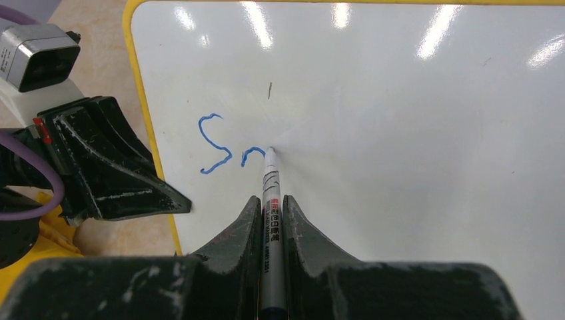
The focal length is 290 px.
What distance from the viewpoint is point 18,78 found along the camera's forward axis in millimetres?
203

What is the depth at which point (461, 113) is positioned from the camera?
164 millimetres

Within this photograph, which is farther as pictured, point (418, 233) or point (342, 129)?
point (418, 233)

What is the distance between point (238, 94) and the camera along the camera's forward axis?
197 mm

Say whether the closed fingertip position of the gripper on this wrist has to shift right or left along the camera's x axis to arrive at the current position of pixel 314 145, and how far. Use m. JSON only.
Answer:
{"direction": "right", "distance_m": 0.026}

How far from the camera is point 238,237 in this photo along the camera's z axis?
8.8 cm

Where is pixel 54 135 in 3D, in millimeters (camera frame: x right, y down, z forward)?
(-177, -21, 221)

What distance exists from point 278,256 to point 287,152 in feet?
0.387

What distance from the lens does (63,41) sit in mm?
215

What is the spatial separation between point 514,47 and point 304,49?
108 millimetres

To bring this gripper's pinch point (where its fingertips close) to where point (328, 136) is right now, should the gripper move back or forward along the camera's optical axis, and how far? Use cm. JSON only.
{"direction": "forward", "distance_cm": 4.4}

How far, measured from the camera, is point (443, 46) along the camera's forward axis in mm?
151

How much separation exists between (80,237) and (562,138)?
49.7 cm

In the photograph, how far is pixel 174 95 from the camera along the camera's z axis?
21.1cm

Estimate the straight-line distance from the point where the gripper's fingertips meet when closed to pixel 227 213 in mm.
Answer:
118

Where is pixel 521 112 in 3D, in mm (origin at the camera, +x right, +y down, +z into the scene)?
(131, -27, 156)

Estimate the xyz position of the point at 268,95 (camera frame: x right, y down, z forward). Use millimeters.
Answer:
(-10, -44, 191)

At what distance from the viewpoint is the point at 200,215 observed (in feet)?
0.873

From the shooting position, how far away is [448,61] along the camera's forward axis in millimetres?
154

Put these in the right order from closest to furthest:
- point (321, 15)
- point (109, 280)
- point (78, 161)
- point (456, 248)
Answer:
point (109, 280)
point (321, 15)
point (456, 248)
point (78, 161)

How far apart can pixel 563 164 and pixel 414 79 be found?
98 millimetres

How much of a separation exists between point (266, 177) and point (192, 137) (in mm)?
92

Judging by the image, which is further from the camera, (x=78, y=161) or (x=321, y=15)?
(x=78, y=161)

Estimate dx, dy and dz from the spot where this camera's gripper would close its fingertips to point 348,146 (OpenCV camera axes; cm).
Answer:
(4.8, -3.1, 4.4)

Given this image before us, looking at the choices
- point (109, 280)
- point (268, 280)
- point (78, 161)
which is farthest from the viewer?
point (78, 161)

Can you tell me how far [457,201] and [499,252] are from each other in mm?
53

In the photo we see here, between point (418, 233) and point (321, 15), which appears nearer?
point (321, 15)
